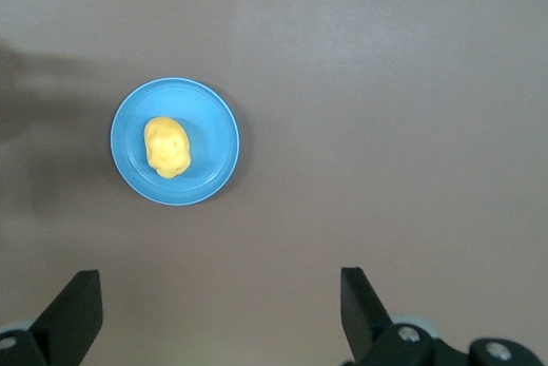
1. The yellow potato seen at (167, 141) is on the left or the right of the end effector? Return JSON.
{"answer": "left"}
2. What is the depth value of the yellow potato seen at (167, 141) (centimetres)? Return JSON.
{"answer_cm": 58.9}
